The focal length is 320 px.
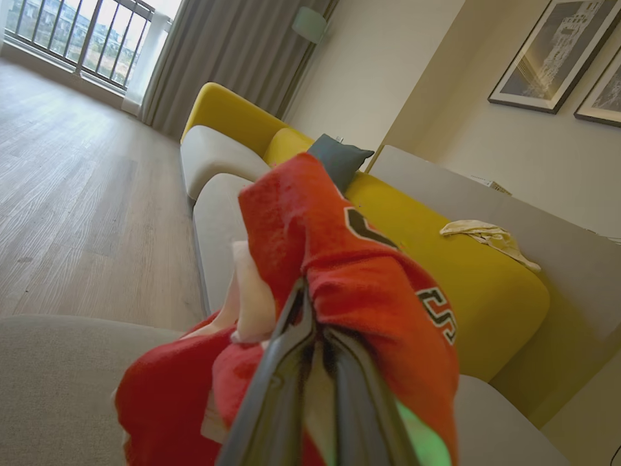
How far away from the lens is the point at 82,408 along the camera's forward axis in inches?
11.66

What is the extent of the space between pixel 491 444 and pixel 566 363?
1.730 ft

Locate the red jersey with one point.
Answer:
(356, 272)

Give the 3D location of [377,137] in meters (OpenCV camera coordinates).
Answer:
(0.452, -0.643, 2.159)

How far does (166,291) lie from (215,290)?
26.6 cm

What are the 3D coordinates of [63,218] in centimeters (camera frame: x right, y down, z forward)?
(-87.8, -5.1, 113.8)

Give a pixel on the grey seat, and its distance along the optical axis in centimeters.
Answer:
[21,382], 29.5 centimeters

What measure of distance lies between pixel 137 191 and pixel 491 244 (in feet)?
5.312

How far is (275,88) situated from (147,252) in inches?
107.05

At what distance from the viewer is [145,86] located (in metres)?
3.006

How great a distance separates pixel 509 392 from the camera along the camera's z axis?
100.0 centimetres

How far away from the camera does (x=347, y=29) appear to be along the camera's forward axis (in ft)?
9.869

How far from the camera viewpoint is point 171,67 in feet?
9.716

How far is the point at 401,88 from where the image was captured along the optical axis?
2099mm

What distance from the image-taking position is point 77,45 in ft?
8.945

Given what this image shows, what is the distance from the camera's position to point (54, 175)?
1358mm

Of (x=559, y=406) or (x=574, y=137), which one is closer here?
(x=559, y=406)

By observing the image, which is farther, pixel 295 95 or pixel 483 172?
pixel 295 95

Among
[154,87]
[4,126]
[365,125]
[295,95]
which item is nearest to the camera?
[4,126]
